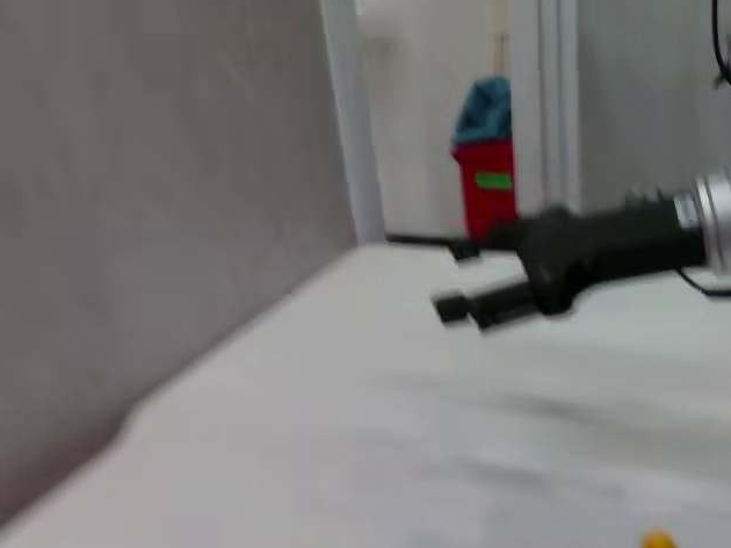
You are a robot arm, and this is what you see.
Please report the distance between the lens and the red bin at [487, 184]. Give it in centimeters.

198.1 cm

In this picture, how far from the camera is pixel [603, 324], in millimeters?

639 mm

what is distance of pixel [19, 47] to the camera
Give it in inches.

19.7 in

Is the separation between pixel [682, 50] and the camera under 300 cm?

Yes

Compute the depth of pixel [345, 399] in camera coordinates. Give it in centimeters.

57.8 cm

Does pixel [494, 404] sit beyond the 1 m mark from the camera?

No

